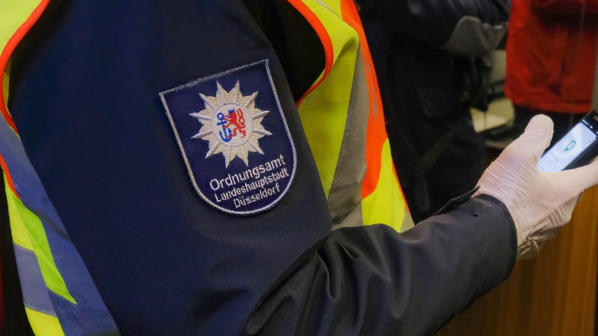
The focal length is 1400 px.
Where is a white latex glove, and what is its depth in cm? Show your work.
Location: (536, 187)
Edge pixels: (532, 118), (537, 253)
Size in pixels = √((537 − 532)² + (253 − 118)²) = 135 px
Actual size ≈ 12.6 cm
Distance = focal length × actual size / size in pixels = 1400 × 12.6 / 135 = 130.7 cm
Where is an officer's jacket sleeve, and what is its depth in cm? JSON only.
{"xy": [197, 254], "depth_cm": 101.3}
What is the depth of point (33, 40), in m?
1.015
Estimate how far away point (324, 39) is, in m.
1.085
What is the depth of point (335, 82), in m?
1.133
